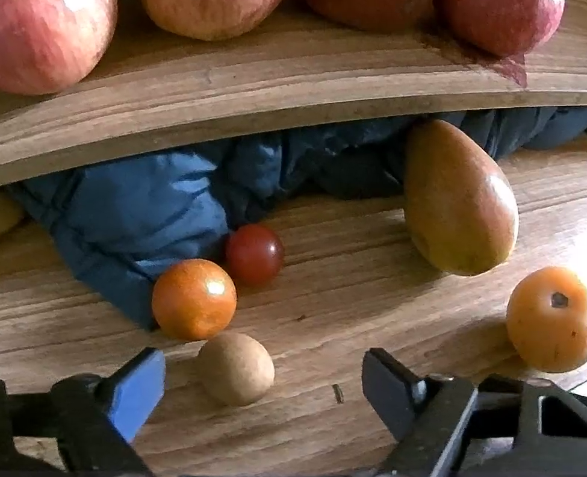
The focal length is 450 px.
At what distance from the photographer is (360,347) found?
0.19 meters

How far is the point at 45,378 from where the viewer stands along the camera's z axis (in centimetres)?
16.2

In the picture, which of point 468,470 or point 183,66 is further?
point 183,66

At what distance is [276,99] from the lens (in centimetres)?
16.5

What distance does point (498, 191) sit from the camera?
0.18m

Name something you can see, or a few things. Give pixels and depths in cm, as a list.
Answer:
- small brown round fruit (236, 368): 15.7 cm
- small orange tomato (194, 300): 16.2 cm
- red cherry tomato (254, 253): 18.5 cm
- curved wooden shelf (260, 101): 16.3 cm

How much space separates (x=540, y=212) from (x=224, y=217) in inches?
7.26

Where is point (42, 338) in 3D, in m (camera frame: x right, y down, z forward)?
(-0.110, 0.044, 0.171)

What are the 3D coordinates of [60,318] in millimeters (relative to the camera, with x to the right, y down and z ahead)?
(-103, 36, 177)

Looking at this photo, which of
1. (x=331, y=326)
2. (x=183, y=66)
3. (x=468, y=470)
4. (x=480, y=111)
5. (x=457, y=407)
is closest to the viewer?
(x=468, y=470)

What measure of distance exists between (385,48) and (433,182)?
0.07 metres

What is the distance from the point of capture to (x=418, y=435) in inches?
2.86

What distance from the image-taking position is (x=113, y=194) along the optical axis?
0.532 ft

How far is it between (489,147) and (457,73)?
6.0 cm

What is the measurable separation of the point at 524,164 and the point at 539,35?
0.10m

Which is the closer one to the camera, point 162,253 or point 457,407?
point 457,407

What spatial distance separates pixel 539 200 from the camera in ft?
0.80

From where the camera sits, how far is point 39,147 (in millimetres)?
143
